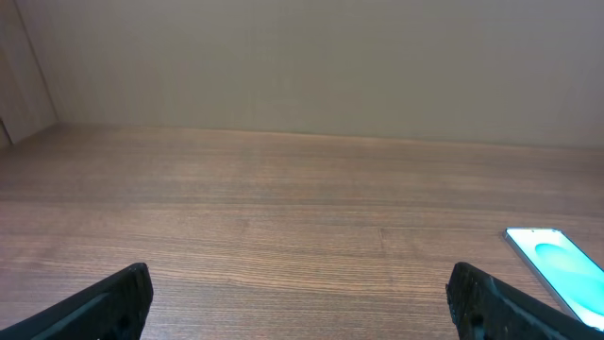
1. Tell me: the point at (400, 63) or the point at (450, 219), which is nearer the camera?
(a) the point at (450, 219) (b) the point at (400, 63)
a
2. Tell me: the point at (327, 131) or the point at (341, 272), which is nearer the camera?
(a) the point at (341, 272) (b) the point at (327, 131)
a
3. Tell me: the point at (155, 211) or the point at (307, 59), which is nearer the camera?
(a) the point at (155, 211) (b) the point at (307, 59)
a
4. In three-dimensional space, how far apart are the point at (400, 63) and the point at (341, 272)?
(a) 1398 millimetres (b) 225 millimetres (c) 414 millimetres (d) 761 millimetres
c
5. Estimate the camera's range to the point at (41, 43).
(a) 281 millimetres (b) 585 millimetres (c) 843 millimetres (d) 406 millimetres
b
